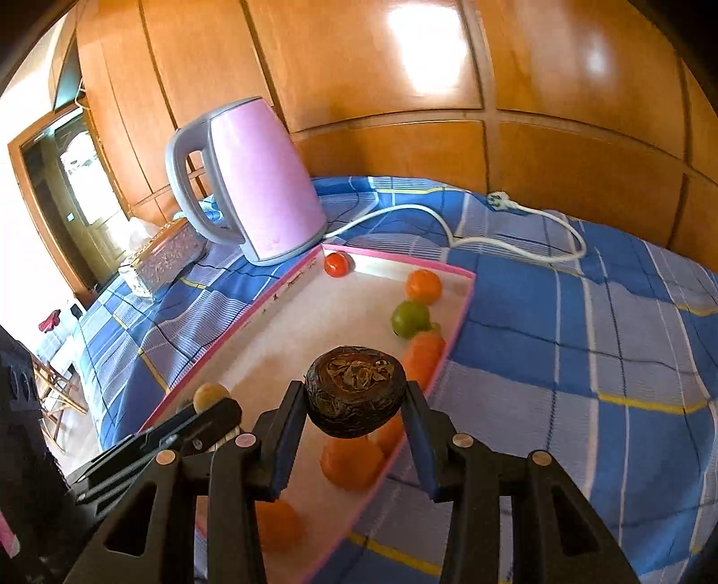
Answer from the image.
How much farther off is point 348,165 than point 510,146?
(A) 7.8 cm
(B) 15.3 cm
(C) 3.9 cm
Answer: B
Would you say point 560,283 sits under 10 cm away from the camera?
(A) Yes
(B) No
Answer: B
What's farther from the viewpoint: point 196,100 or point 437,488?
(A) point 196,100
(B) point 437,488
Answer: A
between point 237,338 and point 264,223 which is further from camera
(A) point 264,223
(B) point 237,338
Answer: A
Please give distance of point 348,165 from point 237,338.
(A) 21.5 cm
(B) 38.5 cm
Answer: B
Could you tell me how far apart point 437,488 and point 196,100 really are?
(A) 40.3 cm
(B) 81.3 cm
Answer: B
